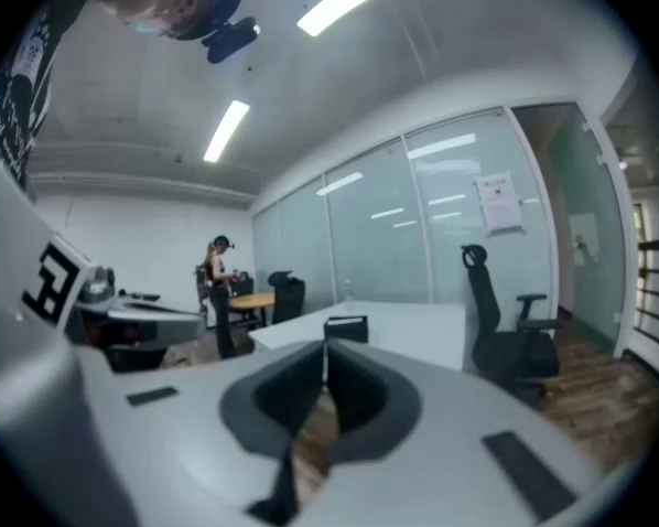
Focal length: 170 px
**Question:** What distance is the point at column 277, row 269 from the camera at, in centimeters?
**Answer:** 289.1 centimeters

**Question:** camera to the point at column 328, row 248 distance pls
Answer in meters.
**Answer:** 2.103 meters

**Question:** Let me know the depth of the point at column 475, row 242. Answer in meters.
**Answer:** 1.096 meters

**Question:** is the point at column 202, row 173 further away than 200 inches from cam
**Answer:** no

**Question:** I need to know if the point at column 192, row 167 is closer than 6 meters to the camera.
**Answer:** yes

